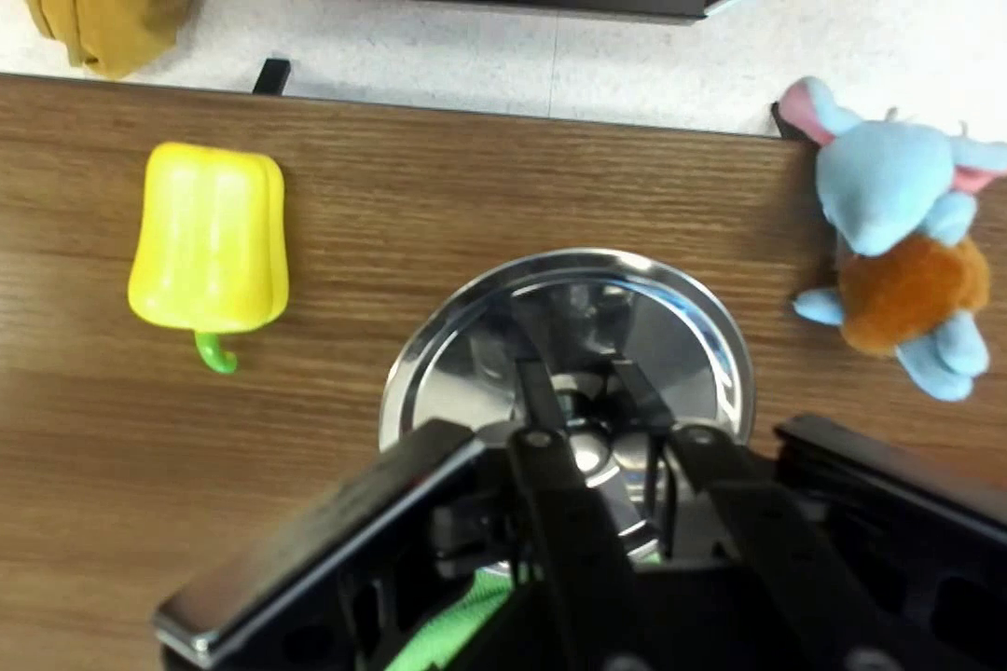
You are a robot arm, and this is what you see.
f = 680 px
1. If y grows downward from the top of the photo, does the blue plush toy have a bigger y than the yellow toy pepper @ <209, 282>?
no
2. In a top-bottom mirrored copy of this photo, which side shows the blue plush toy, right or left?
right
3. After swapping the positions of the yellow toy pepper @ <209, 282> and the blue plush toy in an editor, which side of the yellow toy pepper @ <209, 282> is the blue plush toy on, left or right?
left
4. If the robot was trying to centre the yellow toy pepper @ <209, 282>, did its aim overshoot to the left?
no
